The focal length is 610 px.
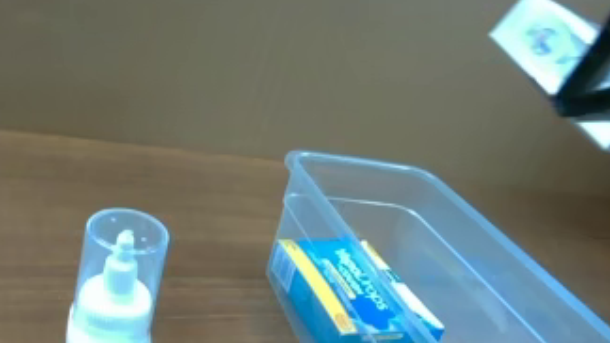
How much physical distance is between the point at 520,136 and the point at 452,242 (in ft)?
1.338

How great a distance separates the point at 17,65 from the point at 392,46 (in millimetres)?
381

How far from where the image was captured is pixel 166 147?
634 millimetres

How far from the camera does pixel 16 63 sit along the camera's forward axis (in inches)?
21.18

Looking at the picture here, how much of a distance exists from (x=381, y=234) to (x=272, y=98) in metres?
0.224

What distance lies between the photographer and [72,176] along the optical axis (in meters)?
0.517

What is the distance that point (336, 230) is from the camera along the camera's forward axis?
0.373 metres

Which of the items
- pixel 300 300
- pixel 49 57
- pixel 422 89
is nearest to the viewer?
pixel 300 300

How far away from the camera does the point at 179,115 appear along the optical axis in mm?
625

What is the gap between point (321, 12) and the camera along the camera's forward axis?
629mm

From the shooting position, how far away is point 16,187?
47.3 centimetres

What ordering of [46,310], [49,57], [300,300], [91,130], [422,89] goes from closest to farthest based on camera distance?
[46,310], [300,300], [49,57], [91,130], [422,89]

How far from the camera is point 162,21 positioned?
0.573 metres

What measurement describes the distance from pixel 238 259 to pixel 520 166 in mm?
503

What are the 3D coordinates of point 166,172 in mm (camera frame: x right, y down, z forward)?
(-134, 1, 582)

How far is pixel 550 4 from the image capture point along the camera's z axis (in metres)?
0.378

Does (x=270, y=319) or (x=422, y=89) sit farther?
(x=422, y=89)

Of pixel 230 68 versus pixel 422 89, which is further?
pixel 422 89

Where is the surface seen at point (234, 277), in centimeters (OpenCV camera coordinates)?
(-5.4, 8.1, 45.6)

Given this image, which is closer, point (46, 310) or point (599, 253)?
point (46, 310)

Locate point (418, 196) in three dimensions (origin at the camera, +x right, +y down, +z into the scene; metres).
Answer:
(0.087, 0.021, 0.491)

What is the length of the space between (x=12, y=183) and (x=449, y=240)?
34.7 centimetres

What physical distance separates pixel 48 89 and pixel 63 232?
0.599 feet
